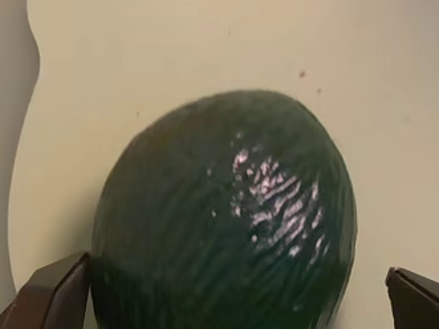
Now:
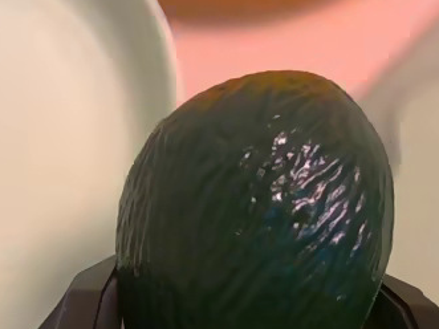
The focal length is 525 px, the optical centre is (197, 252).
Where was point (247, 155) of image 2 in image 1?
moved
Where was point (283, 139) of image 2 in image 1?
moved
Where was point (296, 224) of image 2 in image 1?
moved
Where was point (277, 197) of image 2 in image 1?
moved
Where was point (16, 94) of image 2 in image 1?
out of view
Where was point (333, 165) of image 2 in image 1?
moved
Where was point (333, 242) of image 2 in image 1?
moved
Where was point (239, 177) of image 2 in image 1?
moved
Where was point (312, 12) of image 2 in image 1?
out of view
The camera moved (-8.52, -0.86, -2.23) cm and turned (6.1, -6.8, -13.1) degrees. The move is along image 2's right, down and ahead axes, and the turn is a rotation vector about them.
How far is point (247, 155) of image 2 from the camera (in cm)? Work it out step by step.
Same point in image 1: it moved, so can't triangulate
Depth ≈ 9.3 cm
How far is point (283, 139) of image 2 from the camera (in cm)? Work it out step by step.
Same point in image 1: it moved, so can't triangulate
Depth ≈ 9.4 cm
